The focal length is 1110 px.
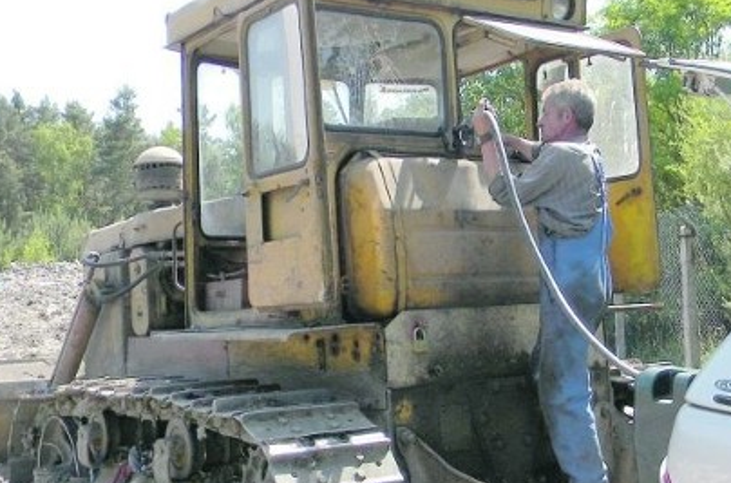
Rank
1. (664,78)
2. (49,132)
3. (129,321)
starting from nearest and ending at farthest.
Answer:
1. (129,321)
2. (664,78)
3. (49,132)

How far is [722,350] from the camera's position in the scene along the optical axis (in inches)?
97.0

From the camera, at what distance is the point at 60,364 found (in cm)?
747

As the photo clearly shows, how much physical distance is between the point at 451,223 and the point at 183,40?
1.91m

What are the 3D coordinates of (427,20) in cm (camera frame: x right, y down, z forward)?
(32, -114, 573)

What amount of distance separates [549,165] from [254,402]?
165cm

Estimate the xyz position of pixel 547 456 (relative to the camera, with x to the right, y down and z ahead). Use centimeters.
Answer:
(92, 109, 557)

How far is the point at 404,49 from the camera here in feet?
18.7

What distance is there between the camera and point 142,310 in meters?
6.95

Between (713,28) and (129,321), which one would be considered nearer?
(129,321)

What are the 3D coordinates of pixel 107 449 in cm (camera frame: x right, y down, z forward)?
(-145, 117, 637)

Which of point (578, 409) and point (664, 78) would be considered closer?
point (578, 409)

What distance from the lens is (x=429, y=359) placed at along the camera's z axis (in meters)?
5.03

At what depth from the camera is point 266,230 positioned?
540 cm

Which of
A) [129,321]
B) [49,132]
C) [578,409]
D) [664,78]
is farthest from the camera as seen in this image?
[49,132]

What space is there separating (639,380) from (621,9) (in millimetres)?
22642

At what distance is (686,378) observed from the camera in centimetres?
317

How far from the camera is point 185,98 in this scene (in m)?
6.25

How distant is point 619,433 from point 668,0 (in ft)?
66.2

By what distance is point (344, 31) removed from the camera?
17.9 ft

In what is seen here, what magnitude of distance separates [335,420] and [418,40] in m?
2.13

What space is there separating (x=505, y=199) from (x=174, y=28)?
7.52ft

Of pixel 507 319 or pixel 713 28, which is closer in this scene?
pixel 507 319
